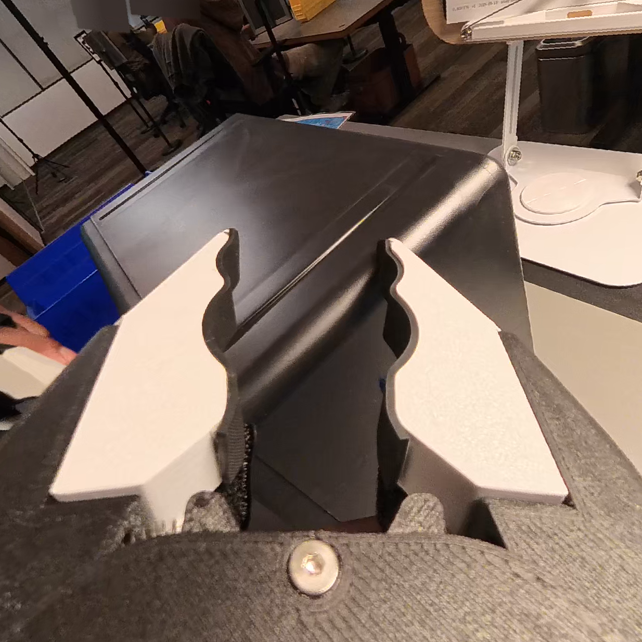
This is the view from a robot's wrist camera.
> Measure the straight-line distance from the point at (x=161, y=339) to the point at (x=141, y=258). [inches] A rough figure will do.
It comes to 6in.
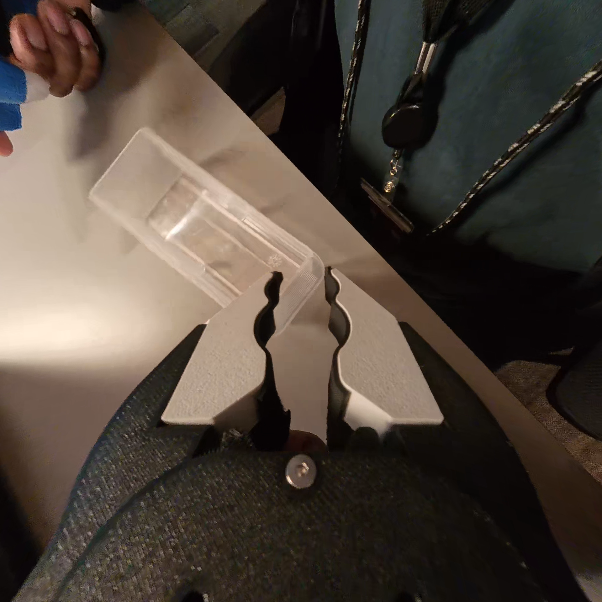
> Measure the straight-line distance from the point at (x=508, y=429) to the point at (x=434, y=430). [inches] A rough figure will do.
It comes to 6in.
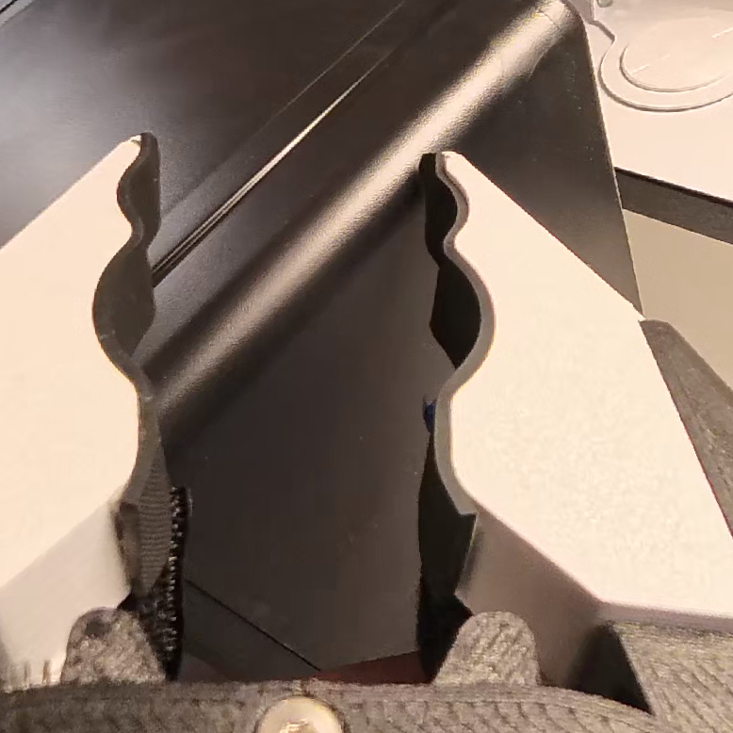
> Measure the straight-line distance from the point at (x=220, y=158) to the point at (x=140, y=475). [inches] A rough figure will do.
It comes to 5in.
